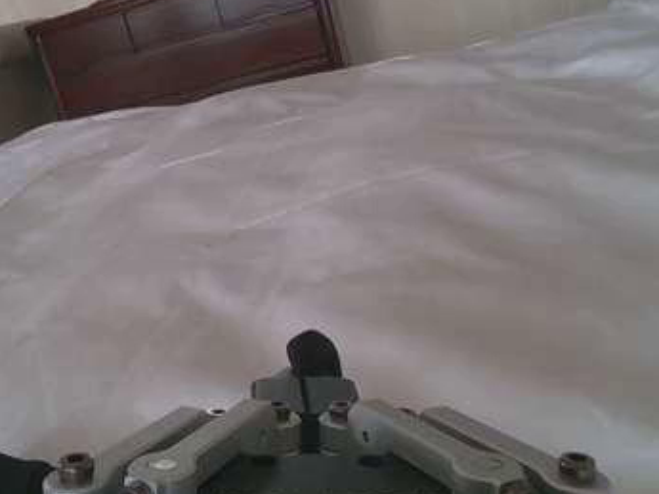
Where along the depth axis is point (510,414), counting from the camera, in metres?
0.300 metres.
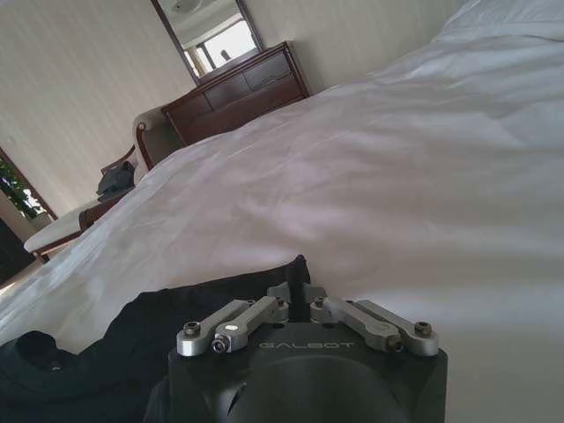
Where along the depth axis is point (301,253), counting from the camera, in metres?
0.320 metres.
